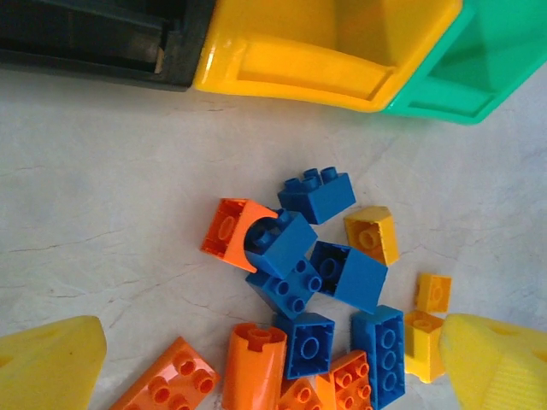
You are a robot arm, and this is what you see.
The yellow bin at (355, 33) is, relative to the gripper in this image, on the right.
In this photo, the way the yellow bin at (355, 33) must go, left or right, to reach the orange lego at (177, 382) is left.
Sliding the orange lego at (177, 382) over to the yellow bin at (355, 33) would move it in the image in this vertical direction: up.
